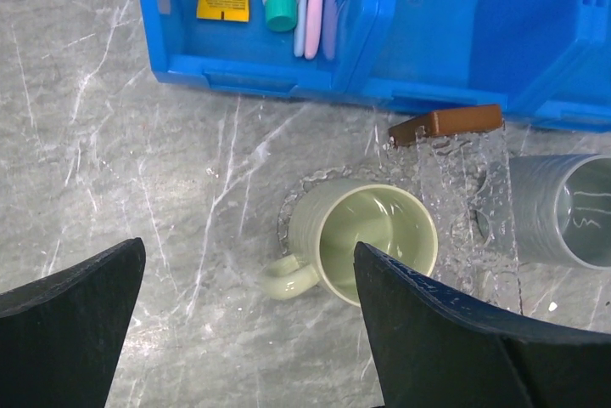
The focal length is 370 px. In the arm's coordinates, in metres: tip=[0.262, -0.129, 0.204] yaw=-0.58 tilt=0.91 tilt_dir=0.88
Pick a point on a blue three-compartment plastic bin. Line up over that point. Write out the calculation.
Blue three-compartment plastic bin: at (432, 54)
Going straight down, the gripper lands at: (229, 228)
Offset right in the image ≈ 0.195 m
Offset up in the image ≈ 0.170 m
Image right, in the arm's axes = (cos(yaw), sin(yaw)) = (cos(-0.58), sin(-0.58)) = (0.836, -0.548)
Image up, in the arm's axes = (-sin(yaw), cos(yaw)) = (0.548, 0.836)
Move = offset right × image right + offset up × image up = 0.195 × (0.836, -0.548) + 0.170 × (0.548, 0.836) = (0.256, 0.035) m
Goal = tip + move = (0.262, -0.129) + (0.256, 0.035) = (0.518, -0.094) m
Distance to move = √(0.256² + 0.035²) = 0.258 m
Lined up before the move (within 0.02 m)? 0.258 ≥ 0.02, so no
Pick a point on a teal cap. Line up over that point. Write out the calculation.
Teal cap: at (280, 17)
Going straight down, the gripper lands at: (229, 228)
Offset right in the image ≈ 0.041 m
Offset up in the image ≈ 0.181 m
Image right, in the arm's axes = (cos(yaw), sin(yaw)) = (cos(-0.58), sin(-0.58)) = (0.836, -0.548)
Image up, in the arm's axes = (-sin(yaw), cos(yaw)) = (0.548, 0.836)
Move = offset right × image right + offset up × image up = 0.041 × (0.836, -0.548) + 0.181 × (0.548, 0.836) = (0.133, 0.129) m
Goal = tip + move = (0.262, -0.129) + (0.133, 0.129) = (0.395, 0.000) m
Distance to move = √(0.133² + 0.129²) = 0.185 m
Lined up before the move (within 0.02 m)? 0.185 ≥ 0.02, so no
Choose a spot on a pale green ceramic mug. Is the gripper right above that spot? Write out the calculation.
Pale green ceramic mug: at (350, 212)
Going straight down, the gripper lands at: (229, 228)
Offset right in the image ≈ 0.112 m
Offset up in the image ≈ 0.016 m
Image right, in the arm's axes = (cos(yaw), sin(yaw)) = (cos(-0.58), sin(-0.58)) = (0.836, -0.548)
Image up, in the arm's axes = (-sin(yaw), cos(yaw)) = (0.548, 0.836)
Move = offset right × image right + offset up × image up = 0.112 × (0.836, -0.548) + 0.016 × (0.548, 0.836) = (0.102, -0.048) m
Goal = tip + move = (0.262, -0.129) + (0.102, -0.048) = (0.364, -0.177) m
Distance to move = √(0.102² + (-0.048)²) = 0.113 m
Lined up (within 0.02 m)? 0.113 ≥ 0.02, so no
